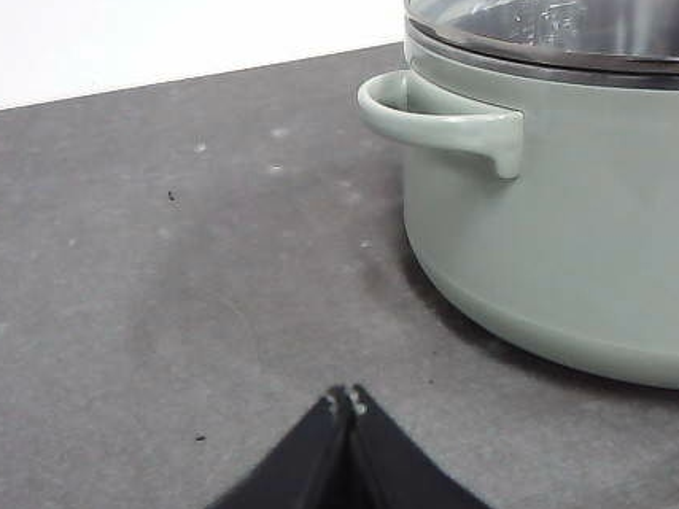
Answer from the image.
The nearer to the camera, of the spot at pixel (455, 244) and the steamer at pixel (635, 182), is the steamer at pixel (635, 182).
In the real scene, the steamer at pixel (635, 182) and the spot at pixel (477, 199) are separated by 62 millimeters, point to point.
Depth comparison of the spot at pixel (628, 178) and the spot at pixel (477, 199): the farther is the spot at pixel (477, 199).
